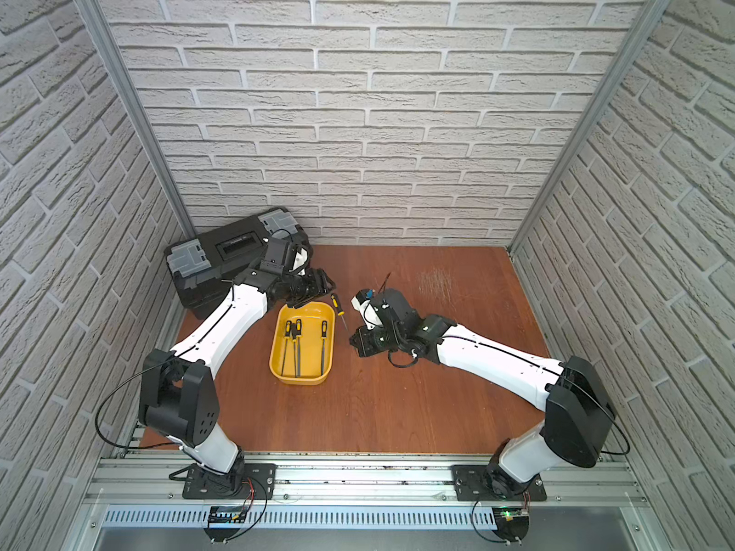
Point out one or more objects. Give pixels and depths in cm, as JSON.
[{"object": "aluminium mounting rail frame", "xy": [317, 479], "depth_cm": 77.2}]
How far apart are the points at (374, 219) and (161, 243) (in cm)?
70.0
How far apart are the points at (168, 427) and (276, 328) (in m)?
0.488
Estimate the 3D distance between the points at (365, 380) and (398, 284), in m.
0.368
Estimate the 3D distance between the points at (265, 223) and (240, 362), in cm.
42.9
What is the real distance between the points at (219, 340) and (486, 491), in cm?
68.1
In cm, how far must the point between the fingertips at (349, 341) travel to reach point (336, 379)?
14.8
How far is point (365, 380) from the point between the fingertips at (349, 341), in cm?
15.7
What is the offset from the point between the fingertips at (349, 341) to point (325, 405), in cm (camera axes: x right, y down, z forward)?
-6.2, 17.4, 4.4
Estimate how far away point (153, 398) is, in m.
0.458
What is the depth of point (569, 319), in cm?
97.6
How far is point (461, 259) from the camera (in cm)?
120.2
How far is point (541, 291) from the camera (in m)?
1.110
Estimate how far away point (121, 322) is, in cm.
84.5
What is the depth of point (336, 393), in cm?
88.8
